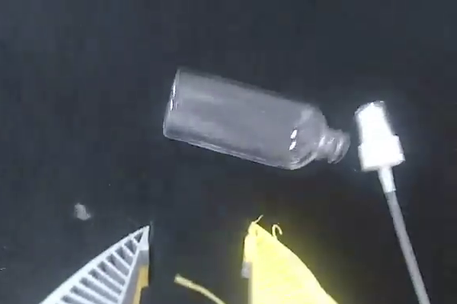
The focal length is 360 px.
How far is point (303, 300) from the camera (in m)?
0.093
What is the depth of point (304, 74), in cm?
25.1
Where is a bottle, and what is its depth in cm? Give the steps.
Position in the image: (215, 114)
Edges: (169, 101), (347, 148)
Apparent size = sqrt((347 - 169)^2 + (148 - 101)^2) = 184 px
True size ≈ 11.0 cm
Distance from the camera = focal length * true size / apparent size = 360 * 11.0 / 184 = 21.5 cm
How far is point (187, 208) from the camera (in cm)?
23.4
